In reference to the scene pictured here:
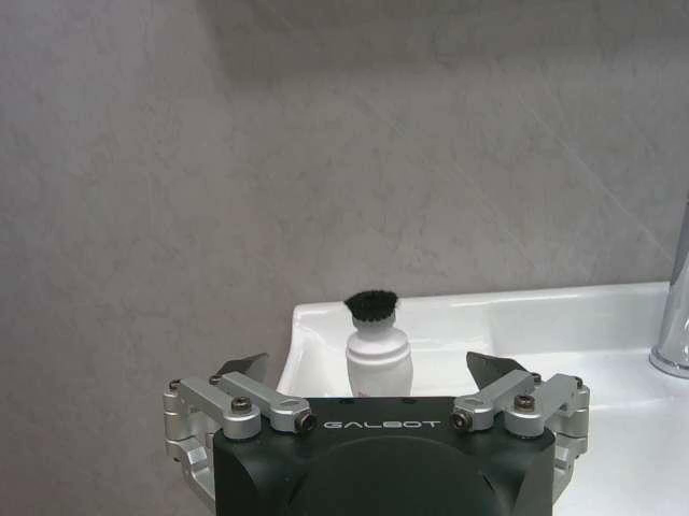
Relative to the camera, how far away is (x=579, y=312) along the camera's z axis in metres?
0.454

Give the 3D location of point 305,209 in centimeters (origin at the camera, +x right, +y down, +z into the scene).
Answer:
(-4.4, -6.0, 46.2)

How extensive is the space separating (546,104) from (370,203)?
20.6cm

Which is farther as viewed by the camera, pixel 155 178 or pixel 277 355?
pixel 277 355

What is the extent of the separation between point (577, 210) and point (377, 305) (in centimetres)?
32.2

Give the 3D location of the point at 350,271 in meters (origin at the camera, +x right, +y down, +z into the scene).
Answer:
(0.005, 0.009, 0.479)

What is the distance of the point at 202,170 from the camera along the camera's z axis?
1.493ft

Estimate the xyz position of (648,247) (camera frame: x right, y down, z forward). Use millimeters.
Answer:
(336, -18, 462)

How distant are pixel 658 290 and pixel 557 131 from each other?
0.206 meters

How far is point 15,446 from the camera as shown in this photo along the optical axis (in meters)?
0.557

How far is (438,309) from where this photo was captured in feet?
1.505

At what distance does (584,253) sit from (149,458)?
0.598 meters

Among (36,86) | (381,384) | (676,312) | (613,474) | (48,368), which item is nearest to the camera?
(381,384)

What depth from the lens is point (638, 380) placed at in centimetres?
40.8

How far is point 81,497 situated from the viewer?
0.575m

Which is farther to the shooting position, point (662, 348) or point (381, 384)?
point (662, 348)

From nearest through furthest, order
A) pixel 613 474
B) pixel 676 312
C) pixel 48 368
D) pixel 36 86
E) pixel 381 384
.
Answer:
pixel 381 384, pixel 613 474, pixel 676 312, pixel 36 86, pixel 48 368

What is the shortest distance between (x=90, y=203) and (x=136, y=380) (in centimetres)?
22.2

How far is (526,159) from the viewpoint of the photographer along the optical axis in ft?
1.451

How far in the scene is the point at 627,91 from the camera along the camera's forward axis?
423 millimetres

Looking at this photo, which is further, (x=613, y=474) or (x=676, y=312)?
(x=676, y=312)

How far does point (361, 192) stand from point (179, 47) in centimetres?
23.7

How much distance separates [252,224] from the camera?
1.536ft
